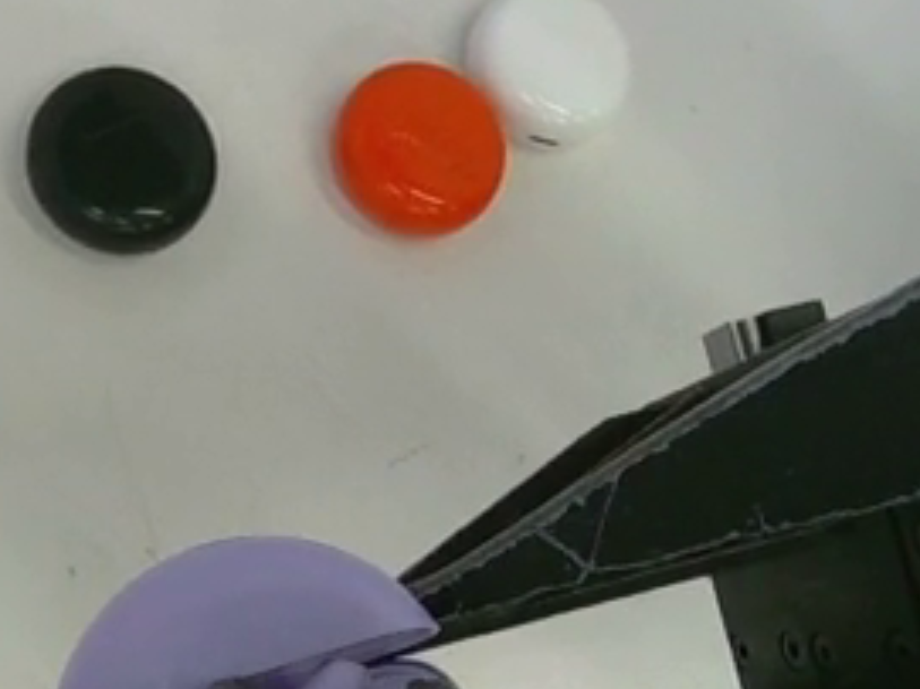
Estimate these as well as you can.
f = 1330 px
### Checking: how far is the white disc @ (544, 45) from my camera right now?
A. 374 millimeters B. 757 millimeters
A.

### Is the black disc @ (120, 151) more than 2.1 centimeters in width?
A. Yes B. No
A.

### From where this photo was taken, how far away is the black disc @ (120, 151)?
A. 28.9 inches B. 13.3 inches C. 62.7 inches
B.

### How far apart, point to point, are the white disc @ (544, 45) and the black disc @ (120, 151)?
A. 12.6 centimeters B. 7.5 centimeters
A.

